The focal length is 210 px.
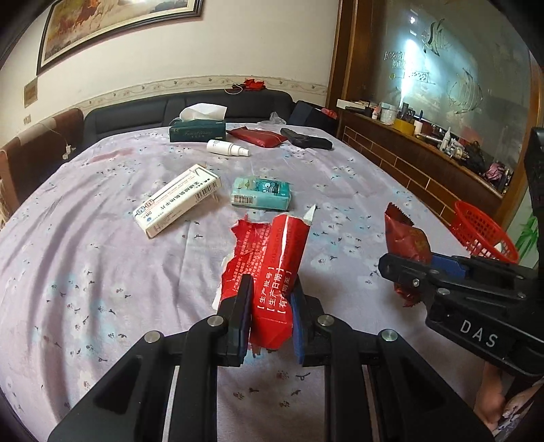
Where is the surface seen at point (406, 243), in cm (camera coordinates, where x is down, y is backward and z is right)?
(1.2, -12.5, 9.5)

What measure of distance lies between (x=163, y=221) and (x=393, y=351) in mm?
229

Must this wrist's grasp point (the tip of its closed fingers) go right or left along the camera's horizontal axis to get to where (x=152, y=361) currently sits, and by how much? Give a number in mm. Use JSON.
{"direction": "left", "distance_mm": 39}

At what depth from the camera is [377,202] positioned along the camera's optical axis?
32.2 cm

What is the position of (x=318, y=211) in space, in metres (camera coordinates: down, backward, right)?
(-0.020, -0.279, 0.065)

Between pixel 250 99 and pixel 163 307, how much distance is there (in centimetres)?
158.7

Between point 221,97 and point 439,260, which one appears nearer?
point 439,260

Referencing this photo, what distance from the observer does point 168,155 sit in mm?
394

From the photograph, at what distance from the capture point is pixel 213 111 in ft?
1.504

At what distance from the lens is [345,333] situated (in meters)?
0.067

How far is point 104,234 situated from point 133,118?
1.542m

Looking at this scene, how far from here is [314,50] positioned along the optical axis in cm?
133.1

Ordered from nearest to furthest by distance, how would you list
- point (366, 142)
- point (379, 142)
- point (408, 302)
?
1. point (408, 302)
2. point (379, 142)
3. point (366, 142)

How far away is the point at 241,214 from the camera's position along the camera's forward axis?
0.840 feet

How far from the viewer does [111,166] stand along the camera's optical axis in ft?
1.155

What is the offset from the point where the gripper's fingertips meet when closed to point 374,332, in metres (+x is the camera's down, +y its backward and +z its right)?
(0.055, -0.014, 0.088)

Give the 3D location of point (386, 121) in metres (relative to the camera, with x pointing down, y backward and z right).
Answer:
(-0.550, -0.871, 0.606)

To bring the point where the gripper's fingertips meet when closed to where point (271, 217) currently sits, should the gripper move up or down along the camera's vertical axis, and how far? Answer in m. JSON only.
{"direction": "up", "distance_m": 0.045}

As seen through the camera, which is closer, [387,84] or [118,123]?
[387,84]

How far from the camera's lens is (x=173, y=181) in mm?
247

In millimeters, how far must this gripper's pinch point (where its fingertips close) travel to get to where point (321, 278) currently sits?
77

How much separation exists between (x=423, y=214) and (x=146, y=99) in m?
1.837

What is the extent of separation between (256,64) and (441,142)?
150.7 centimetres

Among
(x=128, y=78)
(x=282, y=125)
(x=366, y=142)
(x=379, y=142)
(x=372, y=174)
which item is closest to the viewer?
(x=372, y=174)

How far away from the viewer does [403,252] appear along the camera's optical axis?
12.7 centimetres

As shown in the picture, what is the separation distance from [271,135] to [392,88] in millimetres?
1005
